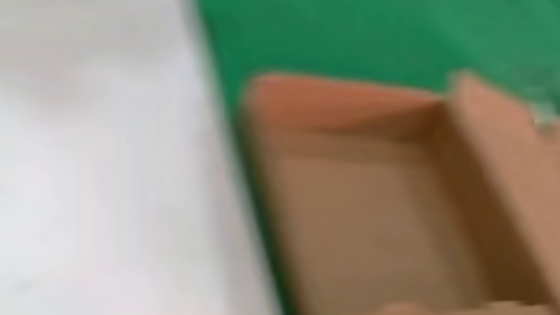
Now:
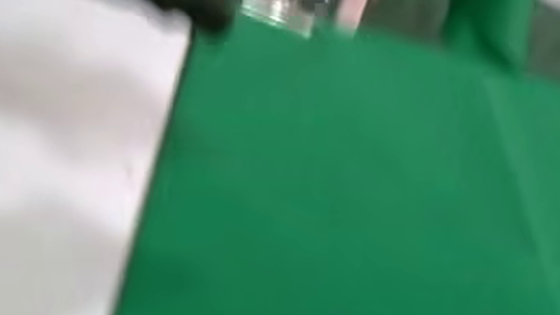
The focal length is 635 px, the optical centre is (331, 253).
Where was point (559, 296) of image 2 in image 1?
[453, 31]
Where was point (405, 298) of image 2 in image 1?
[365, 33]
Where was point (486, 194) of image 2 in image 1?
out of view
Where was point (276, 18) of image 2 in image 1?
out of view
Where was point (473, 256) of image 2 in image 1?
[396, 8]
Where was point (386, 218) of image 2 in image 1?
out of view
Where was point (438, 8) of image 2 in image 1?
out of view
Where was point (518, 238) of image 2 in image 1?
out of view
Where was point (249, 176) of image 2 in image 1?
out of view
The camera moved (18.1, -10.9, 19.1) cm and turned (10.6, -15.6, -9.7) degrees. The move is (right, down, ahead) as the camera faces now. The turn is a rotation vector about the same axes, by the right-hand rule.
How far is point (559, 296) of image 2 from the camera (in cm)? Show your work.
In image 1: (453, 31)
Lens distortion: small
Corrected for the turn = (453, 31) rotated by (-10.6, 15.6, 9.7) degrees = (666, 181)
Parallax in y = 181 - 296 = -115 px
Pixels from centre = 181 - 253 = -72 px
Depth = (focal length · move down - pixels from centre · move ahead) / parallax = (635 · (-10.9) - (-72) · 19.1) / (-115) = (-6921.5 - (-1375.2)) / (-115) = -5546.3 / (-115) = 48.2 cm
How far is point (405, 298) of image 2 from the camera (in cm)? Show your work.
In image 1: (365, 33)
Lens distortion: small
Corrected for the turn = (365, 33) rotated by (-10.6, 15.6, 9.7) degrees = (568, 173)
Parallax in x = 568 - 405 = 163 px
Pixels from centre = 568 - 331 = 237 px
Depth = (focal length · move right - pixels from centre · move ahead) / parallax = (635 · 18.1 - 237 · 19.1) / 163 = (11493.5 - 4526.7) / 163 = 6966.8 / 163 = 42.7 cm
